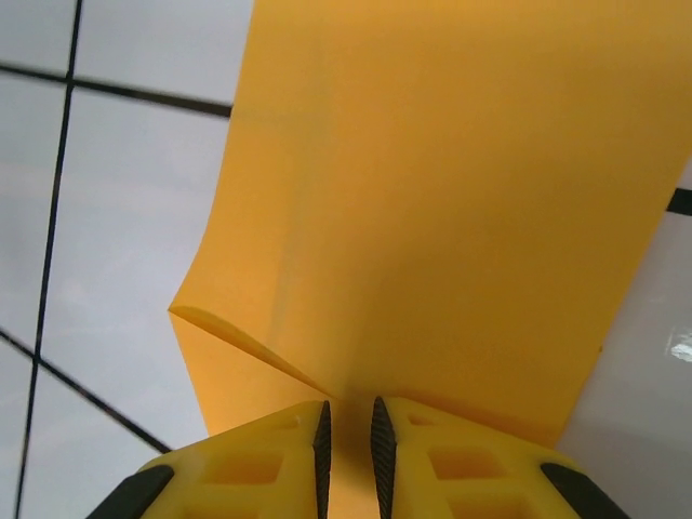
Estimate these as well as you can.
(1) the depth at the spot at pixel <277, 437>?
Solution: 3 inches
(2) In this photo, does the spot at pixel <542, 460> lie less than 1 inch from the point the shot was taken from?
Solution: No
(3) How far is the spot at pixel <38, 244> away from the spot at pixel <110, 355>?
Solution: 2 inches
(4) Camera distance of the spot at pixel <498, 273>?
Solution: 3 inches
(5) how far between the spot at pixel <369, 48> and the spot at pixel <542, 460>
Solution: 3 inches
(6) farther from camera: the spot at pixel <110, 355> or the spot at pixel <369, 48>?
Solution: The spot at pixel <110, 355>
